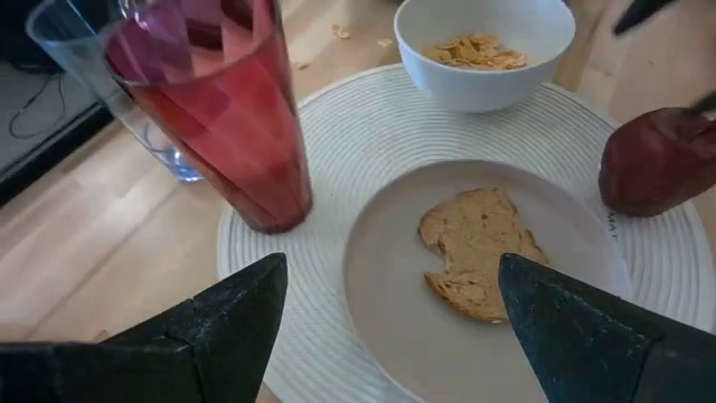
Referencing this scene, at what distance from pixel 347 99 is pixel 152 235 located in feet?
0.72

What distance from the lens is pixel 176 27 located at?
0.20 metres

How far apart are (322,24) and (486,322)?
15.74 inches

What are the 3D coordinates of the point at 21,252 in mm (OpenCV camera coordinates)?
(-286, 40, 302)

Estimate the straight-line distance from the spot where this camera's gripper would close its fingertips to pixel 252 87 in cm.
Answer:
11.5

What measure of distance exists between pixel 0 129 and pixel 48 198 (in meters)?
2.06

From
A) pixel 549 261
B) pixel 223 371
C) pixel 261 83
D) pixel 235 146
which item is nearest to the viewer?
pixel 223 371

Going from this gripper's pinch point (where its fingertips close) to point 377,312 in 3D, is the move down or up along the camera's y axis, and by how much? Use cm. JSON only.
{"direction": "down", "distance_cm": 5.2}

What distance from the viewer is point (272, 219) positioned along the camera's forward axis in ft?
0.89

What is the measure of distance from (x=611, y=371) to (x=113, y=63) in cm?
21.9

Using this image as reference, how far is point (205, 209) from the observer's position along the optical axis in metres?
0.31

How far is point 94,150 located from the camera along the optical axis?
36.4 centimetres

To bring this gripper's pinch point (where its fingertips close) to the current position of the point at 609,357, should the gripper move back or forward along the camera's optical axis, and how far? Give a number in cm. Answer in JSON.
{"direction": "back", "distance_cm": 4.4}

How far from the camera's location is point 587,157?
0.993ft

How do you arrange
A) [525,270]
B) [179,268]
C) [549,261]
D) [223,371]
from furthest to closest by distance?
[179,268]
[549,261]
[525,270]
[223,371]

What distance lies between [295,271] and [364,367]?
3.34 inches

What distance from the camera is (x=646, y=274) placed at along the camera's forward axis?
0.798ft

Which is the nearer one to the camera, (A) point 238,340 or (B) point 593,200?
(A) point 238,340

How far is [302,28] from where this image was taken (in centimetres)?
45.7

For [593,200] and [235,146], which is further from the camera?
[593,200]

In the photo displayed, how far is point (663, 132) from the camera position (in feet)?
0.73

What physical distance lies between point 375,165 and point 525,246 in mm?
139

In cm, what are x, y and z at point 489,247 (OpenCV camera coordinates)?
(8.9, 3.0, 25.2)

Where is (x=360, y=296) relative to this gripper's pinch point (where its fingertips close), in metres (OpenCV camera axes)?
(-0.010, 0.042, 0.134)

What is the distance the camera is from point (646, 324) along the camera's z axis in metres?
0.06

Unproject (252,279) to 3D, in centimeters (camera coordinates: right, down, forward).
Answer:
(-2.5, 1.7, 8.5)
